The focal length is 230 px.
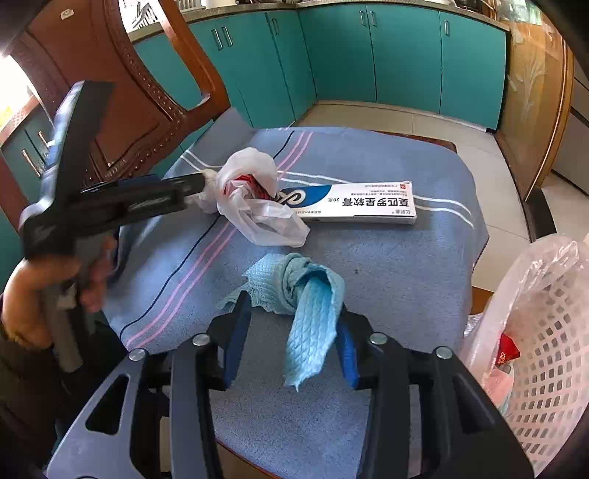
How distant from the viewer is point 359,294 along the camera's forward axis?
0.16m

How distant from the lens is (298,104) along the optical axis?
1199 millimetres

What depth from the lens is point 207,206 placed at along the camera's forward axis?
25.2 cm

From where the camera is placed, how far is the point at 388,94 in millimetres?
1121

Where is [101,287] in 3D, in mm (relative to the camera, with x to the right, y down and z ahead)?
(-151, 38, 129)

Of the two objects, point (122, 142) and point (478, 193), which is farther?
point (478, 193)

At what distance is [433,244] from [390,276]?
5.1 centimetres

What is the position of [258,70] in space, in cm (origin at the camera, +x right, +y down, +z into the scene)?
(-15.2, -77.3, 82.0)

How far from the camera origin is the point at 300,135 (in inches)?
12.39

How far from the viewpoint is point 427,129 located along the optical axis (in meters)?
1.02

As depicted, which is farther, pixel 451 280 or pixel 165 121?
pixel 165 121

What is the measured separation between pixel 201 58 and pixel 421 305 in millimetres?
476

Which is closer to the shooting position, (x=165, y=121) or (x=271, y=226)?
(x=271, y=226)

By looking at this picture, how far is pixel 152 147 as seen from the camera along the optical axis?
0.882 feet

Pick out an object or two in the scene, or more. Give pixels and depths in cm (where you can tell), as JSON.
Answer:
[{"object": "carton", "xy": [368, 203], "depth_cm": 18.7}, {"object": "basket", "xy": [552, 350]}, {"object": "teal cabinets", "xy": [405, 55]}]

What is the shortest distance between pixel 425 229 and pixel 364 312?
0.09m

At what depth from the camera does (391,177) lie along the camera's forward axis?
224 millimetres

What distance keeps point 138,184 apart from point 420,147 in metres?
0.30
